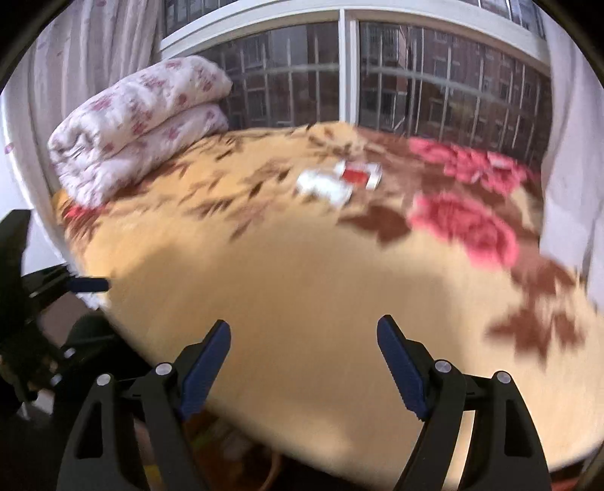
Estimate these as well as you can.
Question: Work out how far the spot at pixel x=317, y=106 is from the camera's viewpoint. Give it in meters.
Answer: 0.719 meters.

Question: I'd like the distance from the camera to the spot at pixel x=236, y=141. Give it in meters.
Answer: 0.603 meters.

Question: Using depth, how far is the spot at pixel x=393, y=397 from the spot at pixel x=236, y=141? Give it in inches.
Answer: 27.7 inches.

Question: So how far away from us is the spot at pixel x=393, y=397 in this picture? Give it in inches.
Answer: 5.3 inches.

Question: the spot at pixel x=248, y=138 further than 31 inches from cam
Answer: No.

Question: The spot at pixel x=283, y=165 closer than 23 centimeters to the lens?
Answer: No.

